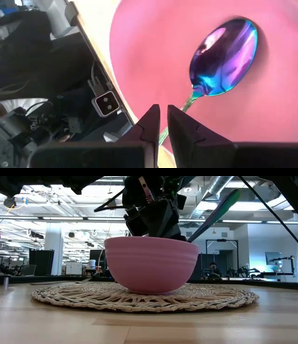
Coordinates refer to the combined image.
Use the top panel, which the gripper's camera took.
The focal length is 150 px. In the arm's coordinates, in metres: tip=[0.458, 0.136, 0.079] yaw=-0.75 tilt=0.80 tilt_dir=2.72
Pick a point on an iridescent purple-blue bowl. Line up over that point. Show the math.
Iridescent purple-blue bowl: pixel (223, 61)
Where the gripper would land: (208, 76)
Error right in the image ≈ 0.016 m
Error up in the image ≈ 0.028 m
Image right, in the arm's axes = (cos(yaw), sin(yaw)) = (cos(-0.75), sin(-0.75)) = (0.732, -0.682)
Image up, in the arm's axes = (-sin(yaw), cos(yaw)) = (0.682, 0.732)
Move = error right × image right + error up × image up = 0.016 × (0.732, -0.682) + 0.028 × (0.682, 0.732) = (0.031, 0.010) m
Target = tip + move = (0.458, 0.136) + (0.031, 0.010) = (0.489, 0.146) m
Distance to move = √(0.031² + 0.010²) = 0.033 m
Lined up to begin with (within 0.02 m)? 0.033 ≥ 0.02, so no
